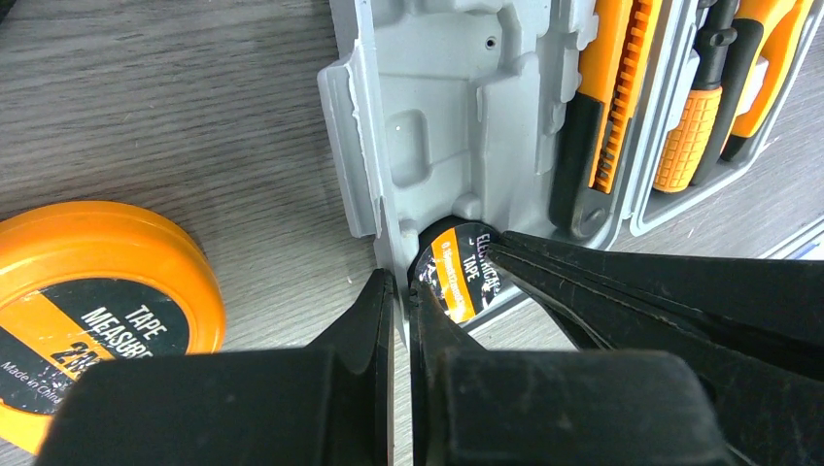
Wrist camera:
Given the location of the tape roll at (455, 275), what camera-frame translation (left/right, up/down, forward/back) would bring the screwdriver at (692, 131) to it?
11.7 cm to the left; 6.4 cm down; 4.1 cm back
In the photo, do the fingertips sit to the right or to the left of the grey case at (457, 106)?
Left
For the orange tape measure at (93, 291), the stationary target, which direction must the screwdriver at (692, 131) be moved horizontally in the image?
Left
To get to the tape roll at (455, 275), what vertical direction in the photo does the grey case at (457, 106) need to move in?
Down
